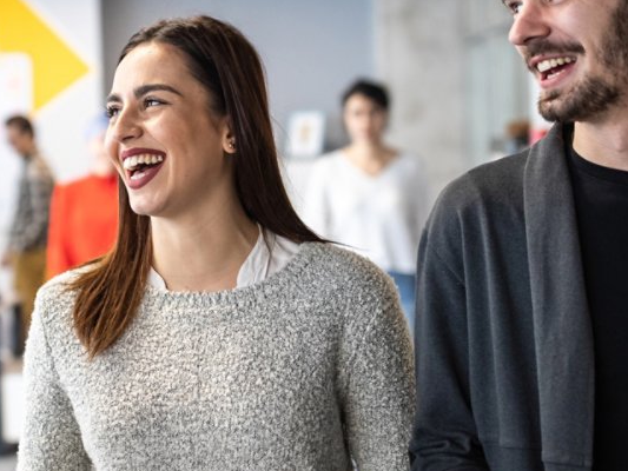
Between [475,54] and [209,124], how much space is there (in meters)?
7.73

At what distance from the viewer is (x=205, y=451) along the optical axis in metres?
1.63

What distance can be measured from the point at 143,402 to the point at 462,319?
0.42 m

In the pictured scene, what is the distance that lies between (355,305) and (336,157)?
161 inches

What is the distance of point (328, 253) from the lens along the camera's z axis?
67.8 inches

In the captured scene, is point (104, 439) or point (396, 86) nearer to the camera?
point (104, 439)

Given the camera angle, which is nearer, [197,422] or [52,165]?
[197,422]

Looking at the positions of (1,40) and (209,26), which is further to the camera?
(1,40)

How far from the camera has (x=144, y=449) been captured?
5.38 feet

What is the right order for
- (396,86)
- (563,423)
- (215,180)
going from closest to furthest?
1. (563,423)
2. (215,180)
3. (396,86)

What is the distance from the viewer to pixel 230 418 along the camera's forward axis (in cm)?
162

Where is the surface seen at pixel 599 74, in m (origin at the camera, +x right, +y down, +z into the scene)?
(0.32, -0.18, 1.49)

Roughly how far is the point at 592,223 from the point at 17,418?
5569 millimetres

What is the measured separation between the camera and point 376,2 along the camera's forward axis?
390 inches

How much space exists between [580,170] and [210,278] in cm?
51

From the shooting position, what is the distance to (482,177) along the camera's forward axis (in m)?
1.58

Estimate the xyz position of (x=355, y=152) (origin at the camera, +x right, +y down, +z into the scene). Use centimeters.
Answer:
(18, -36, 566)

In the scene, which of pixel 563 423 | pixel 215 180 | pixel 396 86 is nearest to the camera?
pixel 563 423

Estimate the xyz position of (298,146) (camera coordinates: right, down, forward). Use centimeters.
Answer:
(-12, -70, 1006)

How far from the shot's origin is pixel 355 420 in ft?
5.50

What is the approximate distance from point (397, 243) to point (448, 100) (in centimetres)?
423

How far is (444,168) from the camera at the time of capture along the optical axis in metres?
9.66

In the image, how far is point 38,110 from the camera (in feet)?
32.6
